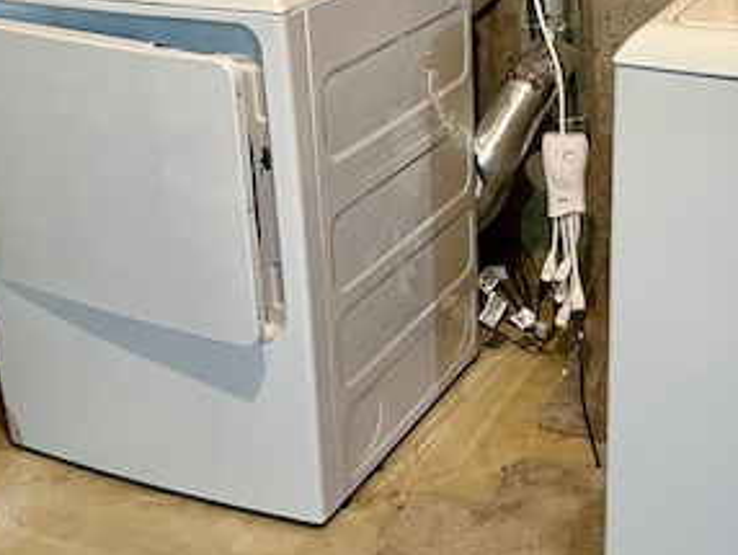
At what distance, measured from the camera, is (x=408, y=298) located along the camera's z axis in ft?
6.62

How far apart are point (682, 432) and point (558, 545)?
46 cm

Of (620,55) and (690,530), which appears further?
(690,530)

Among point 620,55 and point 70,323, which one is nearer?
point 620,55

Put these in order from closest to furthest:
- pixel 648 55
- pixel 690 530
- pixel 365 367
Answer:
pixel 648 55
pixel 690 530
pixel 365 367

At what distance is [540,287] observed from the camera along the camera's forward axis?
2430mm

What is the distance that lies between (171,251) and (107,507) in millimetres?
529

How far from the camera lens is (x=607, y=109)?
225 cm

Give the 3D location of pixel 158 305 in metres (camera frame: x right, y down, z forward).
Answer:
(-0.30, 0.04, 1.77)

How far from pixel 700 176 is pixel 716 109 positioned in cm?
8

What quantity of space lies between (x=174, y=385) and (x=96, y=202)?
333mm

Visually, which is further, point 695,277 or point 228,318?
point 228,318

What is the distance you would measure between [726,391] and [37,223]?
1.05 meters

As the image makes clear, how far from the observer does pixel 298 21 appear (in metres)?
1.55

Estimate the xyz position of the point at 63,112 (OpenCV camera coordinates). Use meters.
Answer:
(-0.43, -0.24, 1.72)

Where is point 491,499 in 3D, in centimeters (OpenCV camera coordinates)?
(20, 36, 195)

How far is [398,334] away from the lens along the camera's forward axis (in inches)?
79.3

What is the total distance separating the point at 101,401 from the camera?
2010 millimetres

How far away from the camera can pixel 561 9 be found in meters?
2.03

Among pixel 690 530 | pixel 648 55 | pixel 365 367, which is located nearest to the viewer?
pixel 648 55

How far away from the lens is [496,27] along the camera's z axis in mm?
2285

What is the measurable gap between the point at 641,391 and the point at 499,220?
102cm

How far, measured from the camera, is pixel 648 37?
4.09 ft
